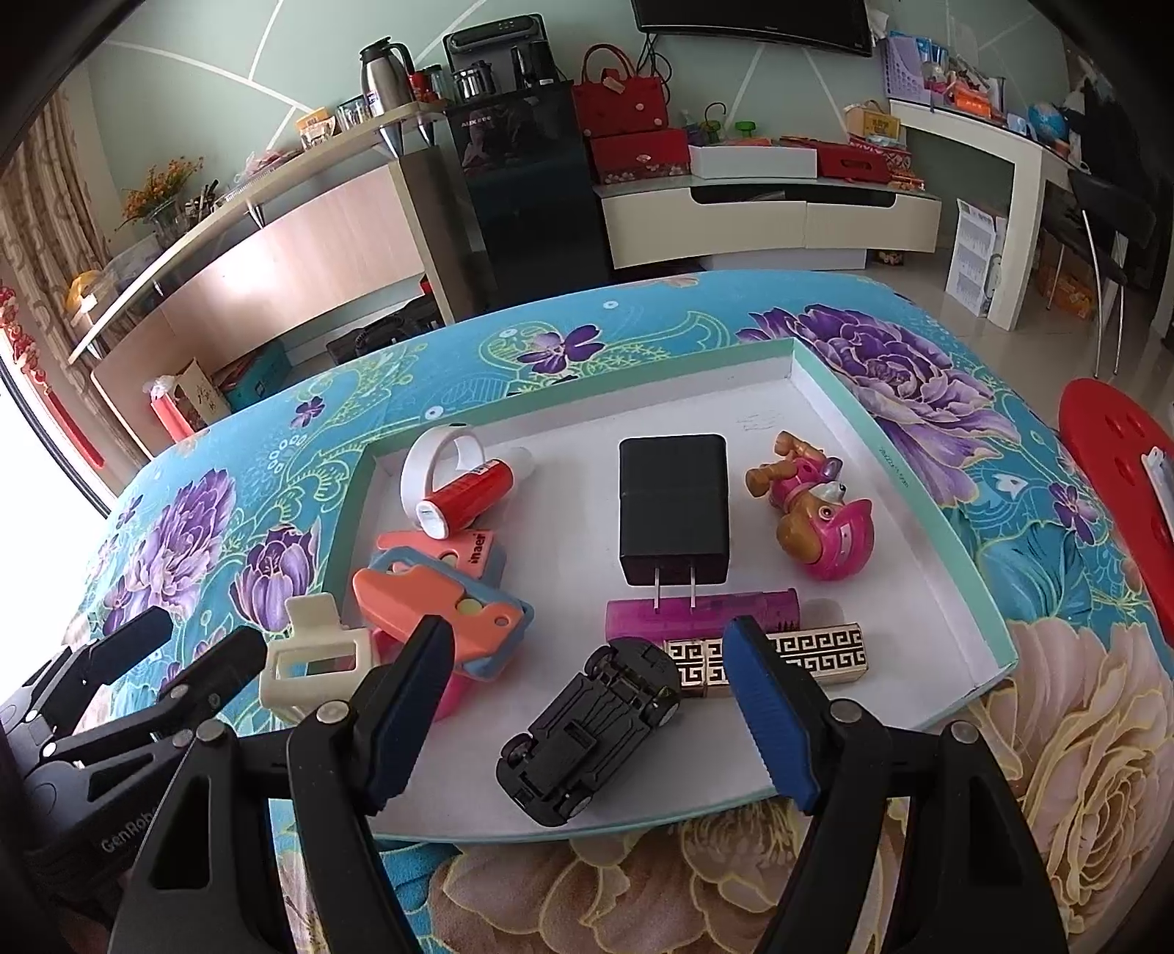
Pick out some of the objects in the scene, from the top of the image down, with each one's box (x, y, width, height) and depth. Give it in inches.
red handbag: [590, 128, 101, 56]; 41.2 in
white shallow tray: [352, 343, 664, 499]; 5.7 in
white tape roll: [401, 424, 85, 102]; 8.5 in
pink toy dog figure: [745, 432, 97, 82]; 7.4 in
black power adapter: [619, 434, 110, 170]; 6.0 in
red battery: [416, 448, 117, 91]; 8.0 in
pink toy dog figure: [776, 483, 99, 98]; 6.1 in
purple lighter: [605, 589, 195, 55]; 6.4 in
beige plastic part: [259, 594, 117, 130]; 6.3 in
gold patterned lighter: [663, 623, 205, 75]; 5.6 in
black toy car: [496, 638, 185, 189]; 5.7 in

